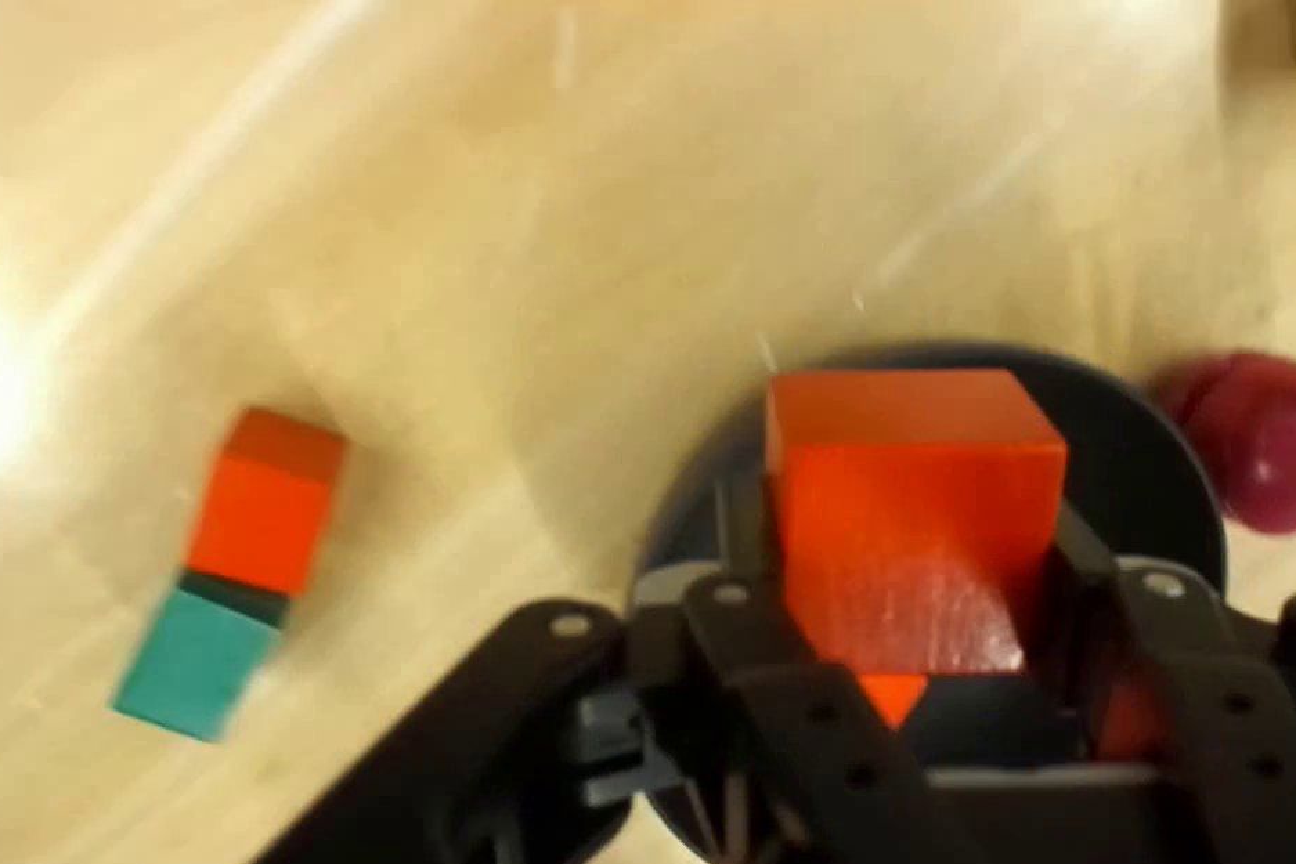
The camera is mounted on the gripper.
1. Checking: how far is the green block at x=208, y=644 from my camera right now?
~25.5 centimeters
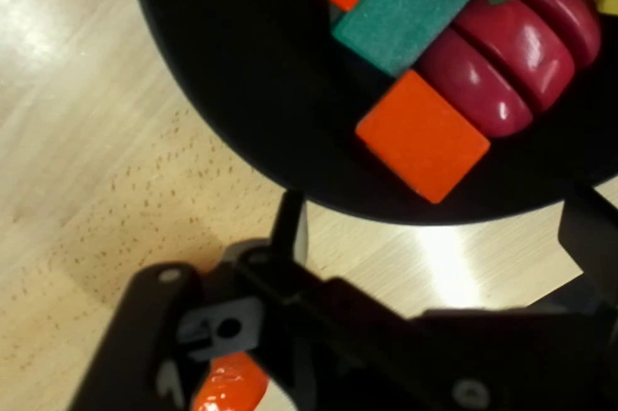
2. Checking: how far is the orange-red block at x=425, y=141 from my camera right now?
~14.8 centimeters
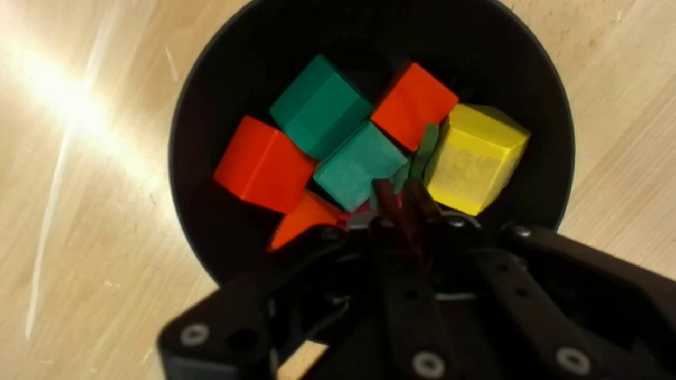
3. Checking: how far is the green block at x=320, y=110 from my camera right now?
~17.9 centimeters
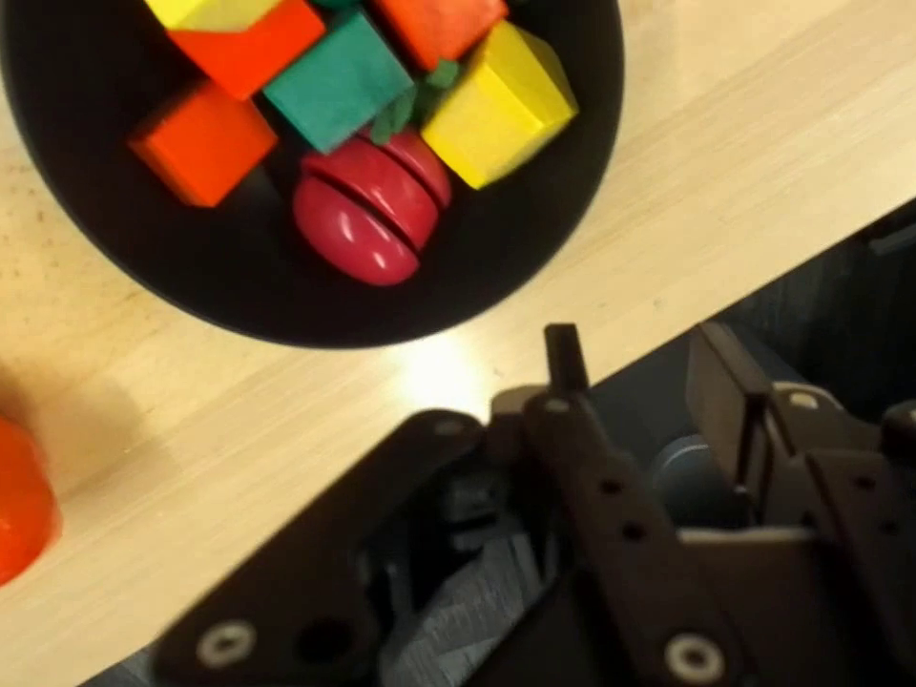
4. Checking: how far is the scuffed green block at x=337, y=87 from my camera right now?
~22.0 centimeters
